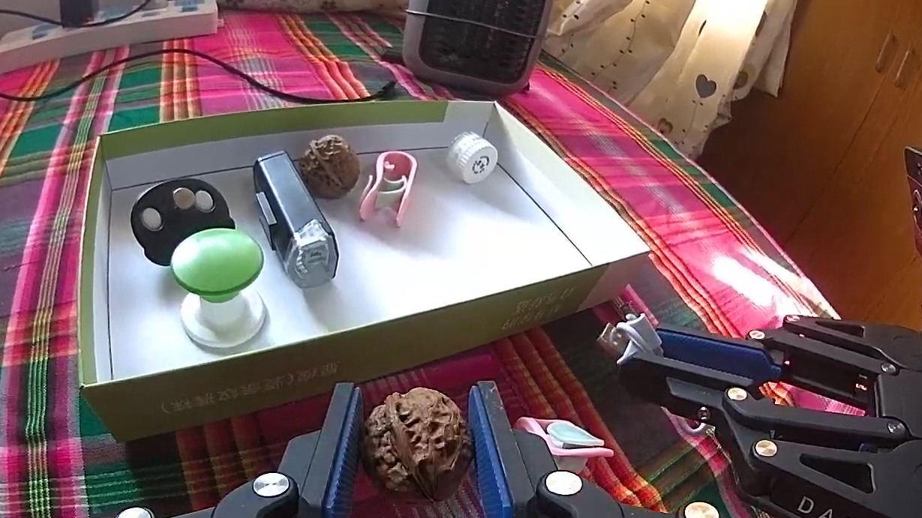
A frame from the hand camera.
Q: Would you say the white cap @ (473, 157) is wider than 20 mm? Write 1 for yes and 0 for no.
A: 1
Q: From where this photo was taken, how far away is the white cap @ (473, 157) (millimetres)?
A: The white cap @ (473, 157) sits about 254 mm away.
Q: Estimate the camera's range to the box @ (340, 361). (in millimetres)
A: Roughly 146 mm.
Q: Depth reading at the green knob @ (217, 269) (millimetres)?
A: Estimated at 145 mm.
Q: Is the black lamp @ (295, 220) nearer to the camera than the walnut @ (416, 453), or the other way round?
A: the walnut
